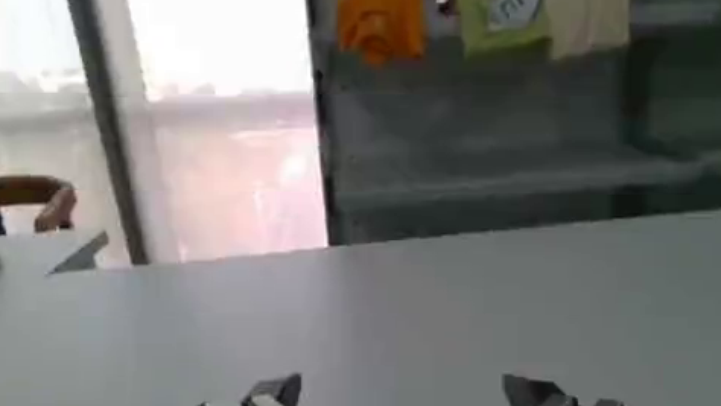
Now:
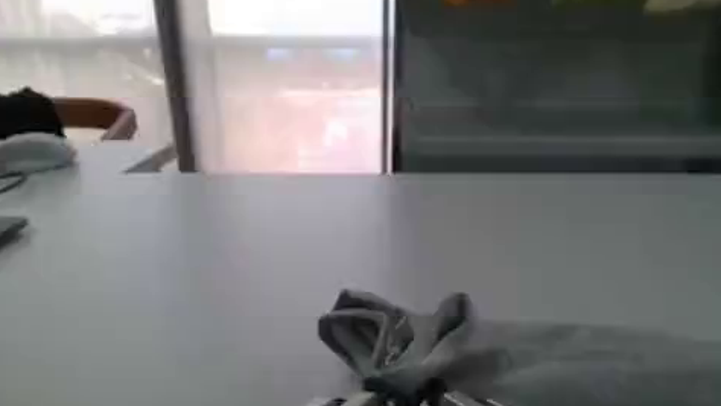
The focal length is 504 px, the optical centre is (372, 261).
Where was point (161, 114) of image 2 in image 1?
[103, 184]
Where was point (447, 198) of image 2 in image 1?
[364, 273]
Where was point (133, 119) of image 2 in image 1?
[71, 194]
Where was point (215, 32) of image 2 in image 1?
[151, 102]
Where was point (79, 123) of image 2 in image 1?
[16, 201]
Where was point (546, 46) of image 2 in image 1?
[469, 92]
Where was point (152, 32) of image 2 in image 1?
[88, 107]
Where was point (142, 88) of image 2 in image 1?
[81, 160]
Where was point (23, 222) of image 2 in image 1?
out of view
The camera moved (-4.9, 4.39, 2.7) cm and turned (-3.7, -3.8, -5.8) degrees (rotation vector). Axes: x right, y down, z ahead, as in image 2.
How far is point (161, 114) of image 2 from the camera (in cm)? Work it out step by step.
Match in image 1: (103, 184)
Lens distortion: small
Without the rotation = (103, 184) rotated by (3.7, 3.8, 5.8) degrees = (152, 129)
Disparity in y = 129 - 114 = 15 px
Pixels from centre = 129 - 261 = -132 px
Depth = (focal length * move down - pixels from centre * move ahead) / disparity = (504 * 4.39 - (-132) * 2.7) / 15 = (2212.56 - (-356.4)) / 15 = 2568.96 / 15 = 171.3 cm
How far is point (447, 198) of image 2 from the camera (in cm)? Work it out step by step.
Match in image 1: (364, 273)
Lens distortion: small
Without the rotation = (364, 273) rotated by (3.7, 3.8, 5.8) degrees = (398, 241)
Disparity in x = 398 - 447 = -49 px
Pixels from centre = 398 - 372 = 26 px
Depth = (focal length * move right - pixels from centre * move ahead) / disparity = (504 * (-4.9) - 26 * 2.7) / (-49) = (-2469.6 - 70.2) / (-49) = -2539.8 / (-49) = 51.8 cm
